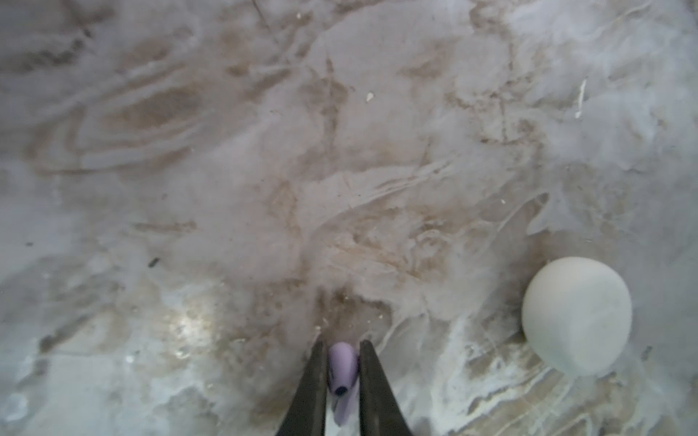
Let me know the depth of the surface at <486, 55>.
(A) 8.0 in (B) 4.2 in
B
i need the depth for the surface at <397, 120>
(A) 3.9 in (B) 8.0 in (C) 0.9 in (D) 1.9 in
A
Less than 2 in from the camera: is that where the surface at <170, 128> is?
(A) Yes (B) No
B
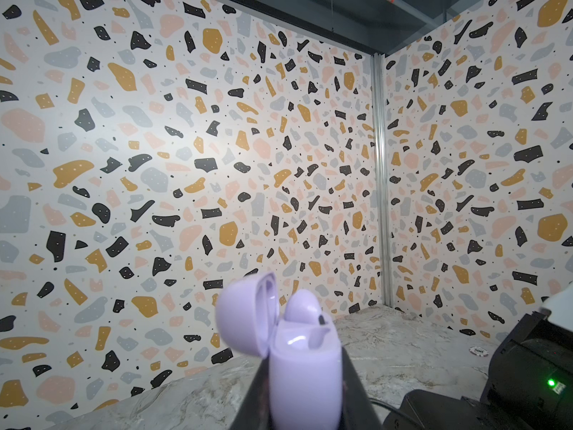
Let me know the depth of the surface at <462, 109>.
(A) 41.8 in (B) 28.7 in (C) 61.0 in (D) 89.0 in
B
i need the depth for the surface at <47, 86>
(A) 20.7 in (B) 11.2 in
A
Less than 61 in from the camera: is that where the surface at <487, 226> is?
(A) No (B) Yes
B
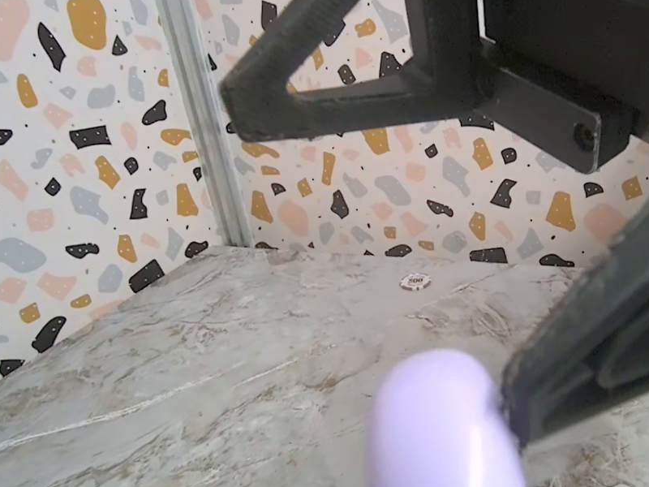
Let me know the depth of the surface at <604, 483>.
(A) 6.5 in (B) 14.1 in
B
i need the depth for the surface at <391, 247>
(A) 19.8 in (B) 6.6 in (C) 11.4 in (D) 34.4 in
D
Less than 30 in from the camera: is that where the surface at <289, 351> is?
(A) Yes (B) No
A
